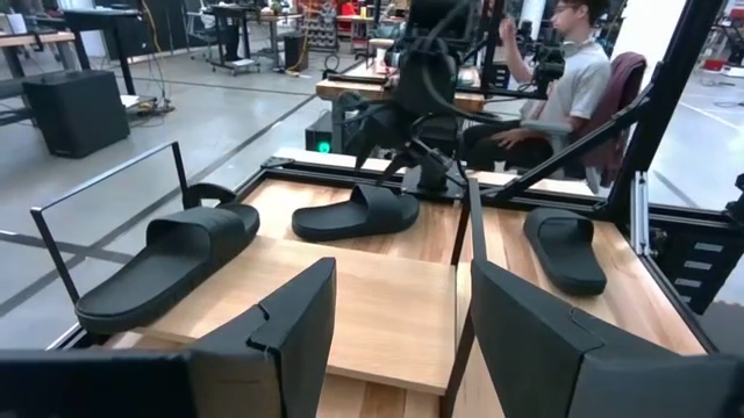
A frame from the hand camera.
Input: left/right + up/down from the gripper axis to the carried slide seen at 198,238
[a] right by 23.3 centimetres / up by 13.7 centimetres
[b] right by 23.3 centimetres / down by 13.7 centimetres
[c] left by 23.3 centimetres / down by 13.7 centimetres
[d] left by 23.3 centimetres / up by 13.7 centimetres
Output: c
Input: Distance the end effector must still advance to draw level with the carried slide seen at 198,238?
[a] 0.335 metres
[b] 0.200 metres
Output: a
